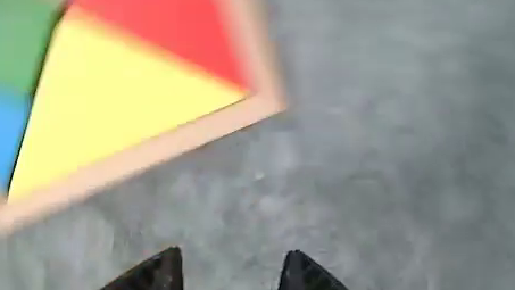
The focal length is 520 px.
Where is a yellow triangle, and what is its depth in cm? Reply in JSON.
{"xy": [111, 92], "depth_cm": 18.9}
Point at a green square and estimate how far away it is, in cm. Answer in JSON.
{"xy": [0, 47], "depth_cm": 18.3}
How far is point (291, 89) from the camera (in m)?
0.21
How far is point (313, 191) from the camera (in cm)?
22.4
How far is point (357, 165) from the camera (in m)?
0.22
